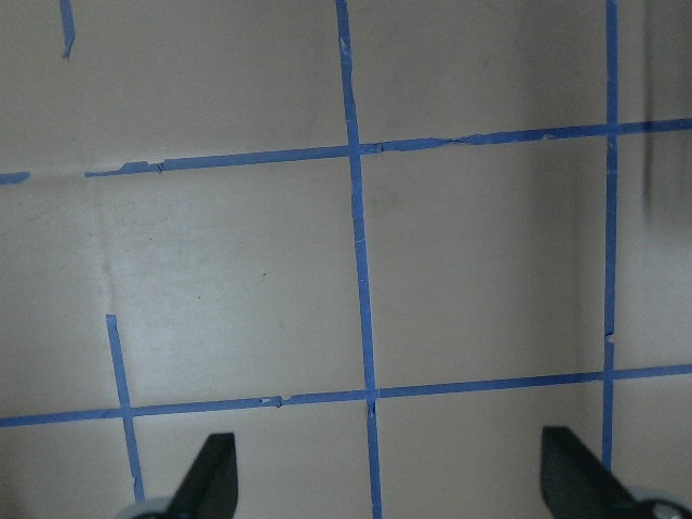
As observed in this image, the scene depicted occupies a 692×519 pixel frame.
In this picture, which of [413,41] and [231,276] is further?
[231,276]

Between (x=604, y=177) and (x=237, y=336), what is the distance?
0.382 metres

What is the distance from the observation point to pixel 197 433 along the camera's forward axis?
0.507 meters

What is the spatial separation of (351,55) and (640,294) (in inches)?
14.11

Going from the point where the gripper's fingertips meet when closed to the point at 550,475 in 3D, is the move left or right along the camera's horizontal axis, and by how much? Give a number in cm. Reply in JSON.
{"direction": "right", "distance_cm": 4.5}

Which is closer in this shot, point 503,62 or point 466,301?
point 503,62

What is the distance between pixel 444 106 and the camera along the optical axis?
456 millimetres

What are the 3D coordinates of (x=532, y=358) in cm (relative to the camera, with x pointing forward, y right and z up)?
(49.7, 18.0, -10.2)

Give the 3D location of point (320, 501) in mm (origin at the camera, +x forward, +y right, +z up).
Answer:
(521, -33, -256)

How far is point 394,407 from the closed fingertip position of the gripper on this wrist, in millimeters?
359

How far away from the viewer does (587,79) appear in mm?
453

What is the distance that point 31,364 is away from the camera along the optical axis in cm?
49.3

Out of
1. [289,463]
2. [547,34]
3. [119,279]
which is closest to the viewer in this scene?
[547,34]

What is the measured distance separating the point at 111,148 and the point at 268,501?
0.384 meters

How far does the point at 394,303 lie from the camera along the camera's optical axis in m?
0.487

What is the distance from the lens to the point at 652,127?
0.460 metres

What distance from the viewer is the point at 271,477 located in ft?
1.693

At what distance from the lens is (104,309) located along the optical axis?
484mm

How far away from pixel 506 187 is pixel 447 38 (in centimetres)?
14.5

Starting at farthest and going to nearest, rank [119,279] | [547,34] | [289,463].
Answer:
[289,463]
[119,279]
[547,34]

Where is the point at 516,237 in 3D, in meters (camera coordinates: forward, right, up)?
(0.477, 0.157, 0.018)

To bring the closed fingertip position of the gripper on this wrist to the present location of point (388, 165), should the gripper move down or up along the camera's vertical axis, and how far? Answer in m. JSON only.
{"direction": "up", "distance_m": 0.144}

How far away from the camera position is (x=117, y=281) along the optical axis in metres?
0.480

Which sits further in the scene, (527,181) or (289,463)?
(289,463)

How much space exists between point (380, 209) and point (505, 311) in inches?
6.28

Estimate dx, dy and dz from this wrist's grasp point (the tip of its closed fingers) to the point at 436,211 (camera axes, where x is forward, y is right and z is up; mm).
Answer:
(312, 69, 103)

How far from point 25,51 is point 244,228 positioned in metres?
0.249
